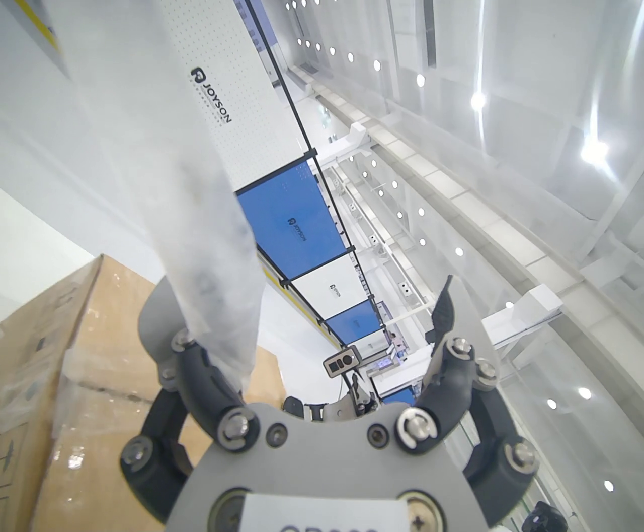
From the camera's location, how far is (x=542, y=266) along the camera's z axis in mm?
4900

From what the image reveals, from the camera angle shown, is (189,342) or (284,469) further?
(189,342)

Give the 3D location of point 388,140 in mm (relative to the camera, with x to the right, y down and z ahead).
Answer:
(1809, -3826, 7256)

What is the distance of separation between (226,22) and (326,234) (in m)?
2.087

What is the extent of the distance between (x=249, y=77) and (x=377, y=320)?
424.4cm

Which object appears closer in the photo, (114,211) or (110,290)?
(110,290)

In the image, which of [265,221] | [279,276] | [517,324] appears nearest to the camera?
[265,221]

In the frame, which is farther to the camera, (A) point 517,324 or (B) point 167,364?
(A) point 517,324

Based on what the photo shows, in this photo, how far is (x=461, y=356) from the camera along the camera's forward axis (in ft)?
0.261

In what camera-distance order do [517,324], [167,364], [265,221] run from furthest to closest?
[517,324]
[265,221]
[167,364]

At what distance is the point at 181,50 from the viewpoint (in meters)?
1.491

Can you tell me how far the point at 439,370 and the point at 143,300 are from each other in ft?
0.840

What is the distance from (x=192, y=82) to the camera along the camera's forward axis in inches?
64.35

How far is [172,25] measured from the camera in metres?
1.391

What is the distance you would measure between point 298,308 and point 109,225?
2743 millimetres

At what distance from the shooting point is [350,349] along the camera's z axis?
1.432 feet

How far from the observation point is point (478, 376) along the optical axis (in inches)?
3.06

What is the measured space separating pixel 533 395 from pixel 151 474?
8472 mm

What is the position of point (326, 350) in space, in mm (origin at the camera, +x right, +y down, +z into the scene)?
(-36, 1461, 4151)

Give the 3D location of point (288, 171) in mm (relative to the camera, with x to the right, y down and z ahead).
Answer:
(-393, -918, 2326)

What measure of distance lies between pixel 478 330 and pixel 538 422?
834.4cm

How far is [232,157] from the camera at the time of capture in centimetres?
207.9

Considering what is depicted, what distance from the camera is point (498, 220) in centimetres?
560.3
